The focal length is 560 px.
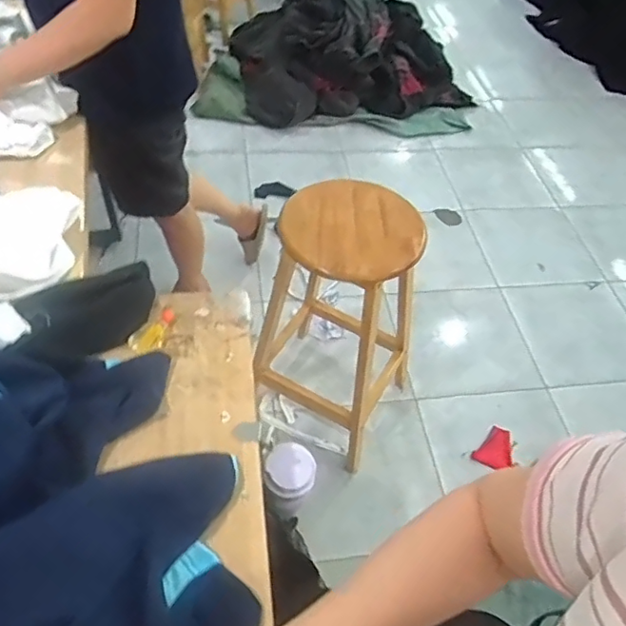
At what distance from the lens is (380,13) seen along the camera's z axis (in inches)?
92.80

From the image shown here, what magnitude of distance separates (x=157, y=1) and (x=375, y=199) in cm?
51.2

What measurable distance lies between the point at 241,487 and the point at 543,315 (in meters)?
1.418

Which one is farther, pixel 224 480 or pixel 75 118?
pixel 75 118

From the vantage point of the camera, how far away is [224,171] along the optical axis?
2.004 metres

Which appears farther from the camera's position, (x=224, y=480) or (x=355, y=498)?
(x=355, y=498)

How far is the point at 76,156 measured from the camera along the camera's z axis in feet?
3.276

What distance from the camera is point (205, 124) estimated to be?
2.295m

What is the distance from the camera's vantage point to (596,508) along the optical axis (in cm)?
27.3

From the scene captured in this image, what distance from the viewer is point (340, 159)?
2.294 metres

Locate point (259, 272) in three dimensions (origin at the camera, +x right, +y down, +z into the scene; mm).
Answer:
(-175, -132, 1833)

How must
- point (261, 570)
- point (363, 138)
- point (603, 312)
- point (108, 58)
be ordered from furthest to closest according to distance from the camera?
point (363, 138), point (603, 312), point (108, 58), point (261, 570)

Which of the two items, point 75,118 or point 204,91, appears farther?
point 204,91

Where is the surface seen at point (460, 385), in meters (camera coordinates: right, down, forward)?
(0.431, 0.212, 1.637)

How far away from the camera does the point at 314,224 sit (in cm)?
106.3

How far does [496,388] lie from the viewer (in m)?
1.596

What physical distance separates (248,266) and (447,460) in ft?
2.798

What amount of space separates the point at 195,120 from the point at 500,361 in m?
1.532

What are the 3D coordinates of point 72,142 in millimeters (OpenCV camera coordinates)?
(-429, -305, 1003)

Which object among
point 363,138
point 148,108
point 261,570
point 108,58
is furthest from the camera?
point 363,138

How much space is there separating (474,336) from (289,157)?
1090 mm

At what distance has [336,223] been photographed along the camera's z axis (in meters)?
1.070

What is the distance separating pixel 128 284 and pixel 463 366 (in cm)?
118.6
